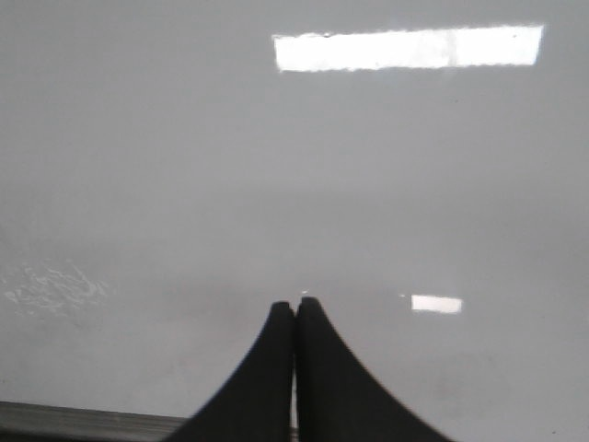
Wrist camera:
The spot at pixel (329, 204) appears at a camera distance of 313 millimetres.
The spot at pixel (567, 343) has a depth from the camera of 286 millimetres.
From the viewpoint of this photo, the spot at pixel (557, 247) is 291 millimetres away.
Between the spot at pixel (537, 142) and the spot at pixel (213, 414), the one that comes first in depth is the spot at pixel (213, 414).
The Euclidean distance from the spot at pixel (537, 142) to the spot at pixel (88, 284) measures 326 millimetres.
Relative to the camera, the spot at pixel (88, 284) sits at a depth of 331 millimetres.
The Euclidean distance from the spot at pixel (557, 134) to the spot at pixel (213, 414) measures 302 millimetres.
